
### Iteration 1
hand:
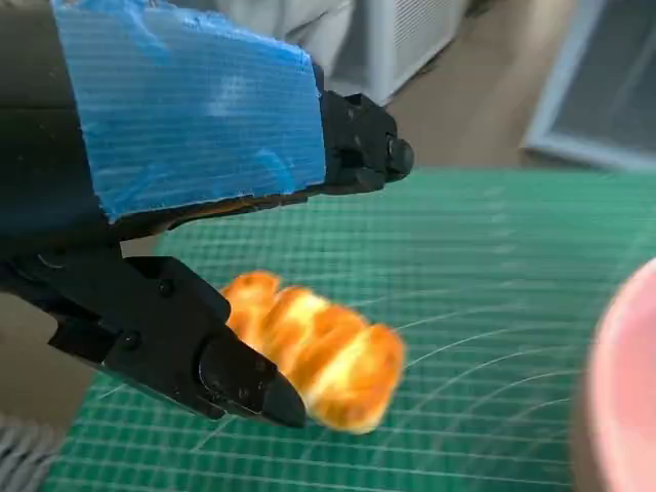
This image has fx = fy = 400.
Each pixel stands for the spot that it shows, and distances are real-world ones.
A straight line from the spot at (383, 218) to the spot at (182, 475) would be 206 mm long.
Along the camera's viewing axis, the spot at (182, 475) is 206 mm out.
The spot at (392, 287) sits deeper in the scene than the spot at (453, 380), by 42 mm.
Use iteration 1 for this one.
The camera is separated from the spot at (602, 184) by 303 mm.

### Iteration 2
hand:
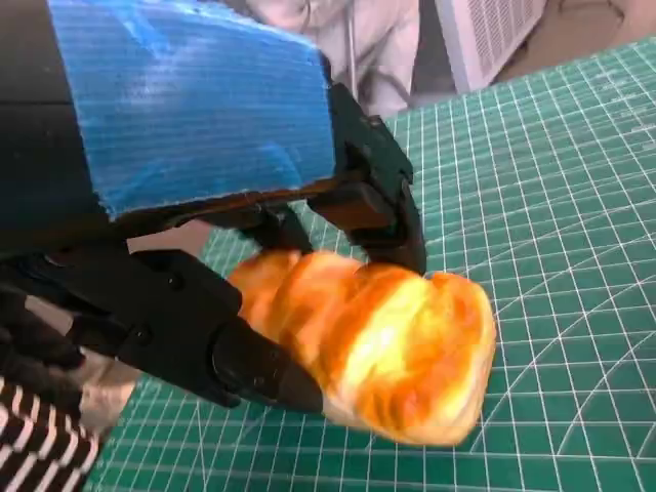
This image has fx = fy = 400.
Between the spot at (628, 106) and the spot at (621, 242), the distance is 92 mm.
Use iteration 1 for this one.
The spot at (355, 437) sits 209 mm from the camera.
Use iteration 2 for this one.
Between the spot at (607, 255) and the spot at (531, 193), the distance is 48 mm.
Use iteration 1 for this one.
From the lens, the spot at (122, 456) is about 214 mm away.
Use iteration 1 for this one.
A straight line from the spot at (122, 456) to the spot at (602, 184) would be 369 mm long.
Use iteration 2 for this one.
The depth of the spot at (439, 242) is 193 mm.
